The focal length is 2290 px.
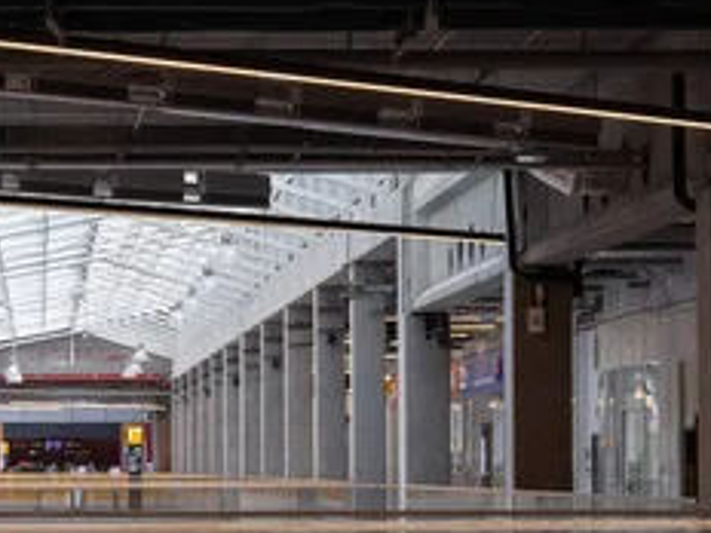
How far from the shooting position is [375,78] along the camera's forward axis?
14.4m

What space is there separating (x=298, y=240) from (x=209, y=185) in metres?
12.1

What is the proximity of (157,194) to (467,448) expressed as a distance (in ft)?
73.5

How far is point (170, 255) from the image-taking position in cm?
5952

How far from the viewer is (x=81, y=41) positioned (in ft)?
42.9

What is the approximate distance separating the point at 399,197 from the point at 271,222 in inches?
539

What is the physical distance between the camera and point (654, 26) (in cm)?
1417

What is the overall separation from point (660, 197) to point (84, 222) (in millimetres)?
30602

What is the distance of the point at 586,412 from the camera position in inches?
1620

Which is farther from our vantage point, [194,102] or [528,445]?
[528,445]

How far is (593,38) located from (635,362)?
16.4 m

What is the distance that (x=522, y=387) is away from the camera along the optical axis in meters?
29.2

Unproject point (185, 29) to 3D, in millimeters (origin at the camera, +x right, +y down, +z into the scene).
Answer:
(-994, -1387, 13373)

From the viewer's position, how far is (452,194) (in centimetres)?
3333

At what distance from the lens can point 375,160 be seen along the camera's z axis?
23698 mm

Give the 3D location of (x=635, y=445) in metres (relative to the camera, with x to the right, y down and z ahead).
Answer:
(4.55, 2.91, 37.37)

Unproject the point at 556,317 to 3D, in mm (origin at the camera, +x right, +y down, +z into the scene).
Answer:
(2548, 645, 29265)

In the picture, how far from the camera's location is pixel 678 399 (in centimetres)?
3459

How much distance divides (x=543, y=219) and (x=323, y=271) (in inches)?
521
